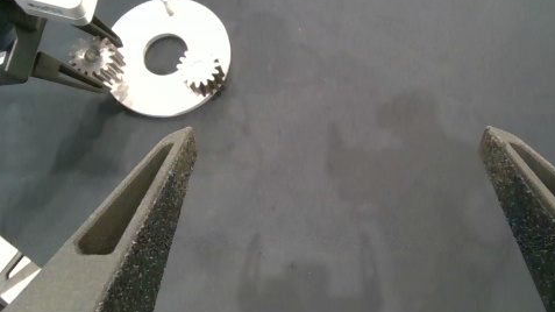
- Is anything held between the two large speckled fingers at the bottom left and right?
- No, the two fingers are open with nothing between them.
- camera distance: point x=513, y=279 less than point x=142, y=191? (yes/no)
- no
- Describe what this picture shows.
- Over a dark grey surface, two open gripper fingers frame the view while another gripper at the upper left holds a small gear beside a white ring-shaped disc with another gear on it.
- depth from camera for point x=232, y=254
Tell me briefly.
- 364 mm from the camera.
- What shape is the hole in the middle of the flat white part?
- Round
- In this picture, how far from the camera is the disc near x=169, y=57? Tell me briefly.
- I'd estimate 417 mm.
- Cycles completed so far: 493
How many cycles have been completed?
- 493 cycles
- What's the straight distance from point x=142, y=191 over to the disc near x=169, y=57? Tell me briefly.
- Around 346 mm.
